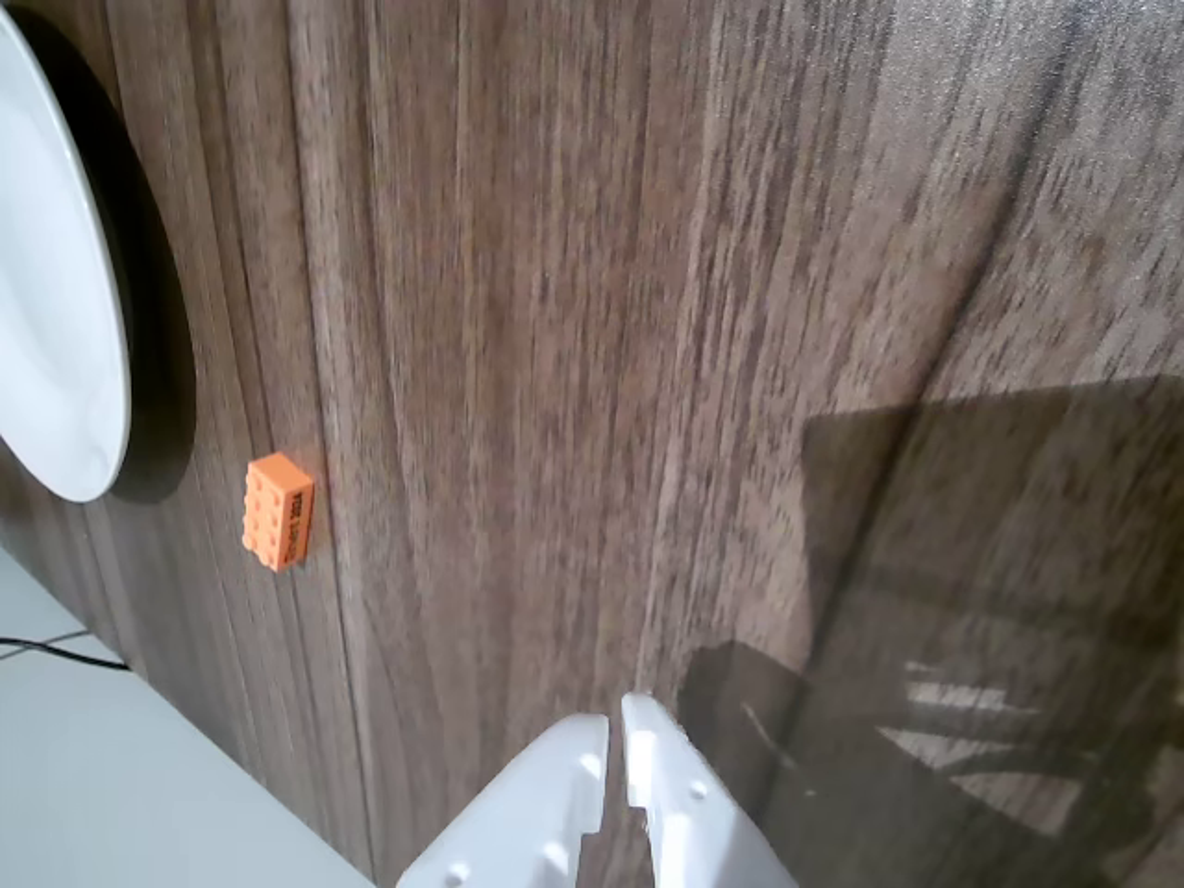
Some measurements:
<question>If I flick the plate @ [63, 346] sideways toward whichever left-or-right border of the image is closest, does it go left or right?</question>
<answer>Left</answer>
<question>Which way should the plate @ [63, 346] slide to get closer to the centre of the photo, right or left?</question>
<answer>Right</answer>
